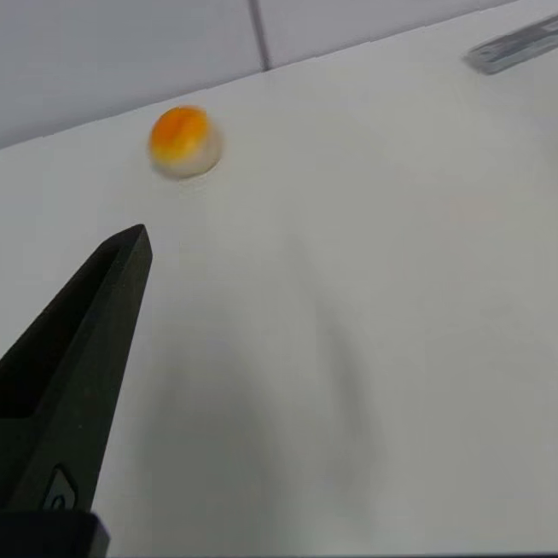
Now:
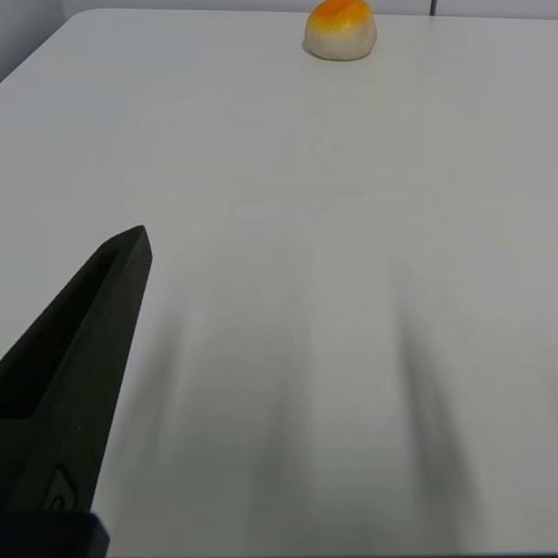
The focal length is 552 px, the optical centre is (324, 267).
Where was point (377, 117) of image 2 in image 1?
[251, 249]
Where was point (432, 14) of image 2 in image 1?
[266, 69]
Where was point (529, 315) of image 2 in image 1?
[439, 466]
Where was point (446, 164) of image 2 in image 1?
[329, 295]
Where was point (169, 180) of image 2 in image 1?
hidden
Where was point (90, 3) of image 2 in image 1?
out of view
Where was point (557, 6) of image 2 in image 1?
[382, 24]
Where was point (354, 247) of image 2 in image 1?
[274, 440]
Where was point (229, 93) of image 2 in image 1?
hidden
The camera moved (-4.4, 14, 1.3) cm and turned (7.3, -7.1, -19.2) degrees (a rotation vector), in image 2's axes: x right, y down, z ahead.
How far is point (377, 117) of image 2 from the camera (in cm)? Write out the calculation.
In image 1: (251, 249)
Lens distortion: small
With the camera's turn undone = (251, 249) rotated by (-7.3, 7.1, 19.2) degrees = (317, 307)
Disparity in y = 307 - 117 = 190 px
Pixels from centre = 307 - 267 = 40 px
Depth = (focal length * move down - pixels from centre * move ahead) / disparity = (552 * 14 - 40 * 1.3) / 190 = (7728 - 52) / 190 = 7676 / 190 = 40.4 cm
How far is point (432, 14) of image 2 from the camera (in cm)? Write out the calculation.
In image 1: (266, 69)
Lens distortion: small
With the camera's turn undone = (266, 69) rotated by (-7.3, 7.1, 19.2) degrees = (389, 147)
Disparity in y = 147 - 14 = 133 px
Pixels from centre = 147 - 267 = -120 px
Depth = (focal length * move down - pixels from centre * move ahead) / disparity = (552 * 14 - (-120) * 1.3) / 133 = (7728 - (-156)) / 133 = 7884 / 133 = 59.3 cm
